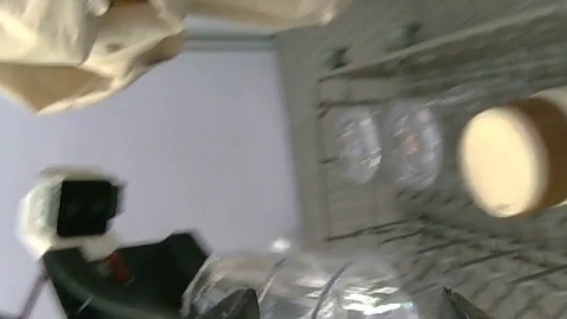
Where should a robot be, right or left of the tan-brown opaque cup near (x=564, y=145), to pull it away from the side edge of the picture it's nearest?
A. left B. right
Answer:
A
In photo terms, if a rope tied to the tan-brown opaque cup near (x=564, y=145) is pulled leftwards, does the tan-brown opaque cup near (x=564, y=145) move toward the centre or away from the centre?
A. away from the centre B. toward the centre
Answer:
B
